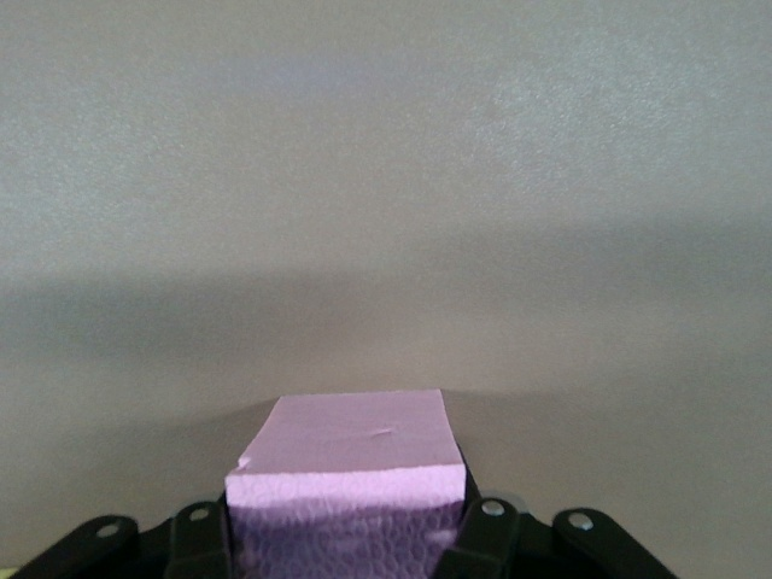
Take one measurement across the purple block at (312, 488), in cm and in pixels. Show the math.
Real size ≈ 6.0 cm
Edge pixels: (227, 492), (464, 482)
Apparent size = √((464 - 227)² + (492 - 482)²) = 237 px
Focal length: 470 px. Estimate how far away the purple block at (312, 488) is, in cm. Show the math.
Depth = focal length · real size / apparent size = 470 · 6.0 / 237 = 11.9 cm
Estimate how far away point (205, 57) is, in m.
0.155
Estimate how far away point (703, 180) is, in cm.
16.5
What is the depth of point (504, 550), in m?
0.094
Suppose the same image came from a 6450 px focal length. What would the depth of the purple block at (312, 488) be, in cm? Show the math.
Depth = focal length · real size / apparent size = 6450 · 6.0 / 237 = 163.3 cm
